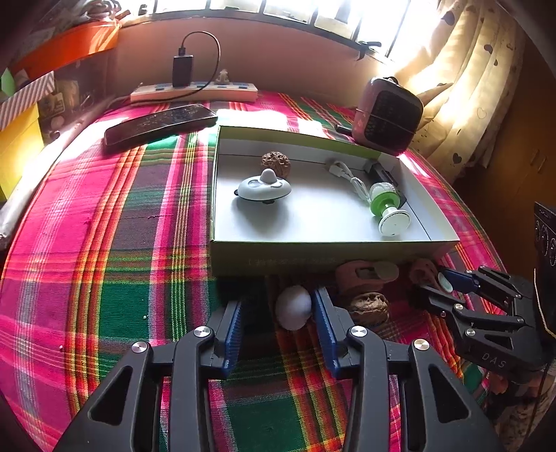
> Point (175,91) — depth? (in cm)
About 30 cm from the camera.
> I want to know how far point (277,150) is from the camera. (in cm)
That's 22 cm.
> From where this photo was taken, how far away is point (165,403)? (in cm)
Estimated at 8 cm.
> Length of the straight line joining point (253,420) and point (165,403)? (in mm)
My estimate is 48 mm.
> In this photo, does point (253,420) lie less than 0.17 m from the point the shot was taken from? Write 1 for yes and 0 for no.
1
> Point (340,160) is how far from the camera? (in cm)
Around 24 cm.
